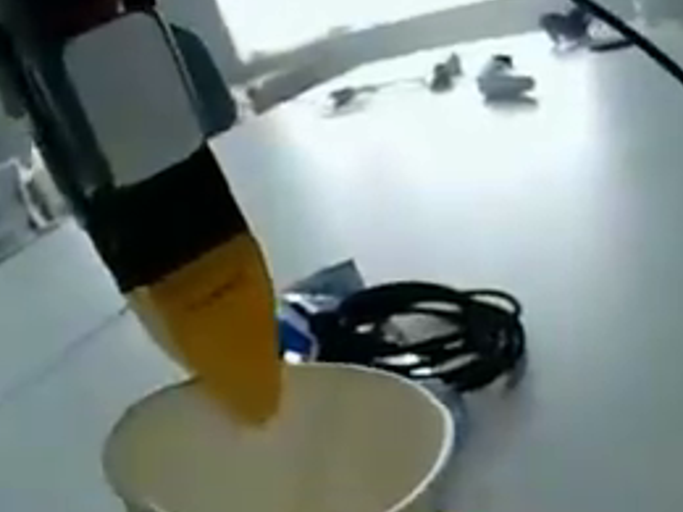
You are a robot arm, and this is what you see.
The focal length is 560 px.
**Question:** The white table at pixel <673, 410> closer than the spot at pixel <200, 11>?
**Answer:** yep

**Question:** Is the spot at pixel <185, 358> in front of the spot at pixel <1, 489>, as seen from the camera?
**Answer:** yep

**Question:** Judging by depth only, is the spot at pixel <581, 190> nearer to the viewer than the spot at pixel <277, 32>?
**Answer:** yep

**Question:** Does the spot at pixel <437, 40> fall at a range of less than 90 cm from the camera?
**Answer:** nope

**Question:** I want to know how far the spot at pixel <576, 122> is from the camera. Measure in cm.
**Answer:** approx. 63.3 cm

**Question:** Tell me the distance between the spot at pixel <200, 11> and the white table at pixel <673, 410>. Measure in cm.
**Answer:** approx. 299.1 cm

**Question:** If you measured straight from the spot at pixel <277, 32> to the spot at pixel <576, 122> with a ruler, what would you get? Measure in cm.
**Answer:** approx. 229.6 cm

